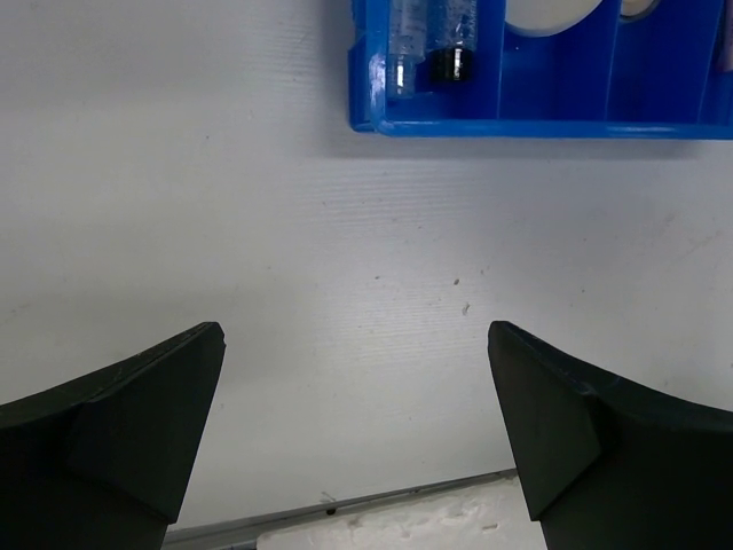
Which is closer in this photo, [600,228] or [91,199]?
[91,199]

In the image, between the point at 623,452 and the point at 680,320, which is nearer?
the point at 623,452

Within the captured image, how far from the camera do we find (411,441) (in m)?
0.420

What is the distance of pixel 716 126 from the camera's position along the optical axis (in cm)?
30.4

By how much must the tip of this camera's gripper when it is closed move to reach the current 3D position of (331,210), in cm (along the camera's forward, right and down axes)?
(19.2, -2.3, -7.0)

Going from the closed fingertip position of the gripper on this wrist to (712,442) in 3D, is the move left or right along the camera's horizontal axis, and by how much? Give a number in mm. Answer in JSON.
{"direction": "right", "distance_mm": 46}

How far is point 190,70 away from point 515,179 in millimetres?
258

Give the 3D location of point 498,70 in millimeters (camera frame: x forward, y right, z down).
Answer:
(282, 82, -133)

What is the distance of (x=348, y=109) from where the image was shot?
0.323 meters

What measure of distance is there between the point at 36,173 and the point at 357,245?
8.73 inches

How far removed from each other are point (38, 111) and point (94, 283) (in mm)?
115

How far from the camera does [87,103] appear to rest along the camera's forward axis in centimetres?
28.4

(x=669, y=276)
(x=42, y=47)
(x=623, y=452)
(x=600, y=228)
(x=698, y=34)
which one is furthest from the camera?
(x=669, y=276)

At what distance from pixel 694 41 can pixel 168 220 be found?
404 millimetres

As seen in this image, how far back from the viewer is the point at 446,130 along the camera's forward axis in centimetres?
26.0

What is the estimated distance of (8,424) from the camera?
68mm

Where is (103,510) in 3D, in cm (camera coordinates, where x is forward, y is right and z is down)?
(8.5, -5.1, 4.4)

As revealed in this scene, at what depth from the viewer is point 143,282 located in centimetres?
32.2

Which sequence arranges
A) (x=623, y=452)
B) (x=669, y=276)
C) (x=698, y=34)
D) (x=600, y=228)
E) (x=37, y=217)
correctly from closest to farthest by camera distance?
(x=623, y=452) → (x=37, y=217) → (x=698, y=34) → (x=600, y=228) → (x=669, y=276)

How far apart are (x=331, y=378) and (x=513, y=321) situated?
0.173m

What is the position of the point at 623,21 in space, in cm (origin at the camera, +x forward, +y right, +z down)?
(33.0, 18.9, -19.3)

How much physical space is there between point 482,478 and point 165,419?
41.9 centimetres

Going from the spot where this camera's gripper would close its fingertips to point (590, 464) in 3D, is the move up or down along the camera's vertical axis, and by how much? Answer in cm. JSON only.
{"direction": "down", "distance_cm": 1.7}

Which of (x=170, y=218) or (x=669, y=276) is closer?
(x=170, y=218)

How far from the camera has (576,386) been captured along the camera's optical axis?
0.087 m

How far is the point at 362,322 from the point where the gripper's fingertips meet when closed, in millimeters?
225

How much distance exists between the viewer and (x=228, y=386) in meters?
0.361
